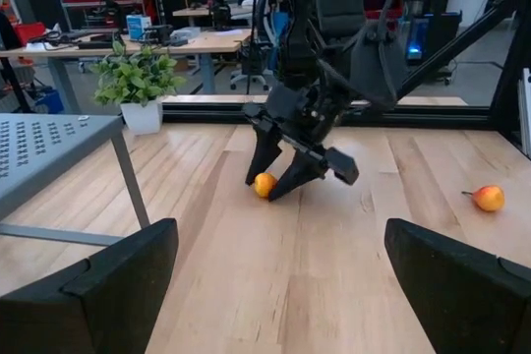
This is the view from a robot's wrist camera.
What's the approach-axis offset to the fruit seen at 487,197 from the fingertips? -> 0.247 meters
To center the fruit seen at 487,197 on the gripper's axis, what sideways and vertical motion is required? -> 0.263 meters to the right, 0.090 meters down
